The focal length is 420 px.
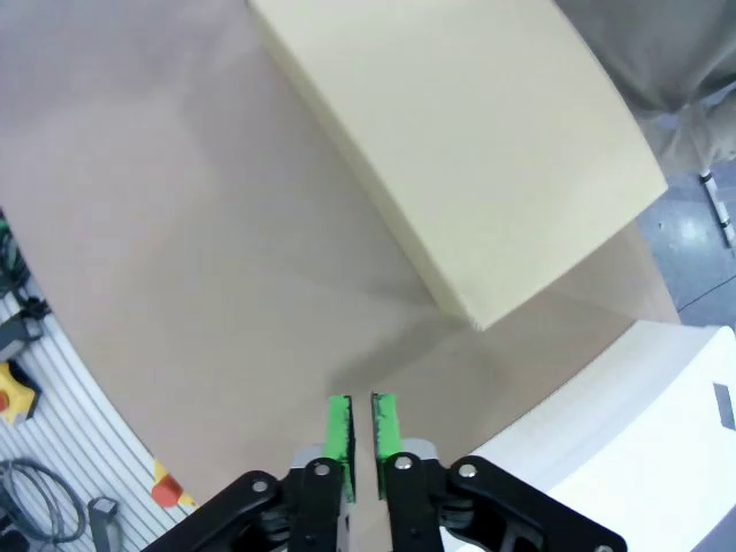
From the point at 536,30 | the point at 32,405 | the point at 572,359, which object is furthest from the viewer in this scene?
the point at 32,405

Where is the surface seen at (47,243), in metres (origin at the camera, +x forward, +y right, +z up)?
(0.445, -0.416, 0.061)

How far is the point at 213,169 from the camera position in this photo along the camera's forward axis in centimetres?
40.1

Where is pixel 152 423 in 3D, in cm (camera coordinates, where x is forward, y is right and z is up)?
(44.1, -25.0, -16.1)

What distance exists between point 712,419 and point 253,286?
1.492 ft

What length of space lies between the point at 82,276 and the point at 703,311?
2.224m

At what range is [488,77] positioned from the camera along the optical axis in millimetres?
252

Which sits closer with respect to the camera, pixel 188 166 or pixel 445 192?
pixel 445 192

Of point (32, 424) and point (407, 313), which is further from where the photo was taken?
point (32, 424)

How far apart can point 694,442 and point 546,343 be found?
0.578ft

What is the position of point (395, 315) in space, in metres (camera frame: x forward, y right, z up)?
(0.388, 0.031, -0.025)

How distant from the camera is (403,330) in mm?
388

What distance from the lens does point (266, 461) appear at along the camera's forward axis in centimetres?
42.4

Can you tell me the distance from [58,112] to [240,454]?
509 millimetres

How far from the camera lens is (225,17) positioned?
38.3 cm

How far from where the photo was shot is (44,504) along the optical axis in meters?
0.555

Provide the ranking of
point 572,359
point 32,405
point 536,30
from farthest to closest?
point 32,405 > point 572,359 > point 536,30

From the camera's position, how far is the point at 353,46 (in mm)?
263

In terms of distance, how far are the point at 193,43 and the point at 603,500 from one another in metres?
0.620

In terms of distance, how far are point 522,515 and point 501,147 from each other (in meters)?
0.234

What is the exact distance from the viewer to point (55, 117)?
0.430m

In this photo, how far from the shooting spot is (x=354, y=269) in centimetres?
38.9

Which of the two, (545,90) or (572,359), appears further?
(572,359)
